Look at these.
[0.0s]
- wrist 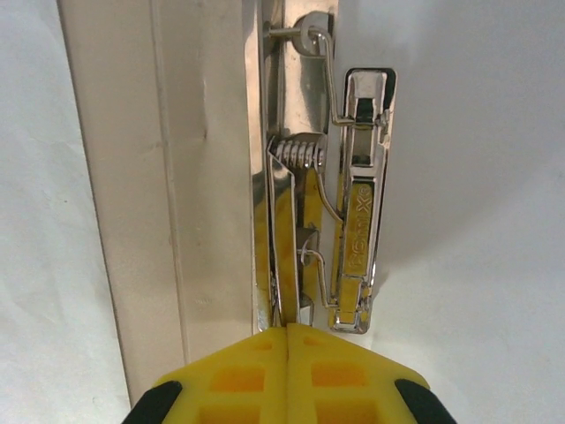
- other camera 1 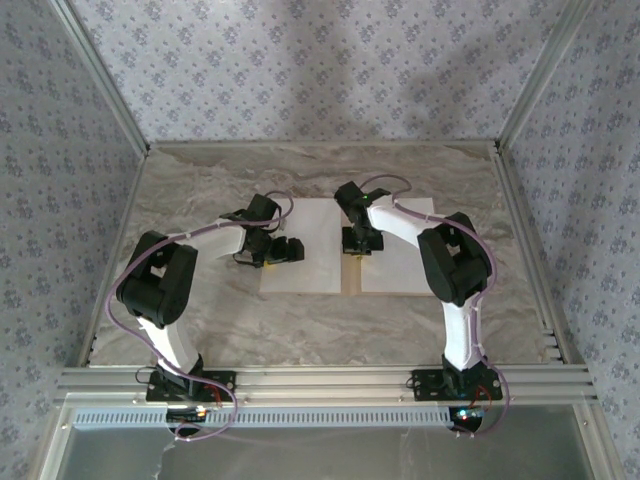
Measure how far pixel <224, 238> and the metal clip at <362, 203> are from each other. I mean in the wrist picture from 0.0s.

Roughly 35 mm.

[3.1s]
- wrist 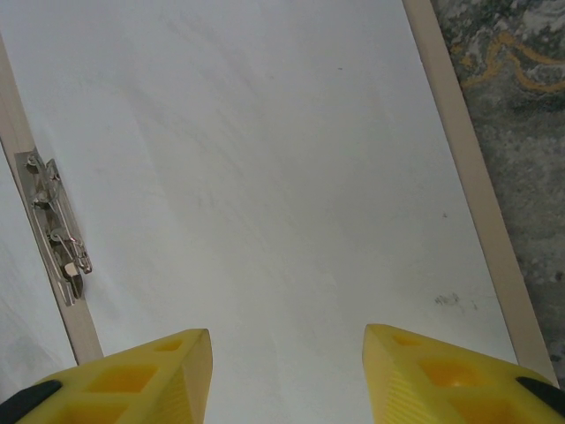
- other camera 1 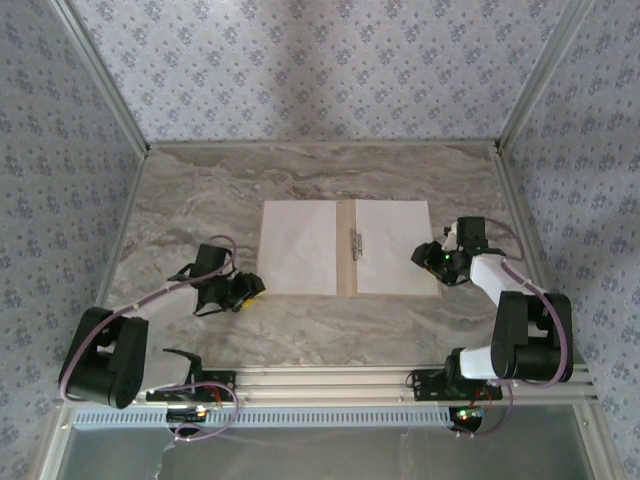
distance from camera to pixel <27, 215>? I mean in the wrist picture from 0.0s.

Roughly 87 mm.

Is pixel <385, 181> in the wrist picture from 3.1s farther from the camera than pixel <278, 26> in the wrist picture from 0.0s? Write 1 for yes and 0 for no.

1

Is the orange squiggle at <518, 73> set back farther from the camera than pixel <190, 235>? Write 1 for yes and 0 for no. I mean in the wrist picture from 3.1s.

0

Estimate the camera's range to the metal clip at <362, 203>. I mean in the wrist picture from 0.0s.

Roughly 81 mm.

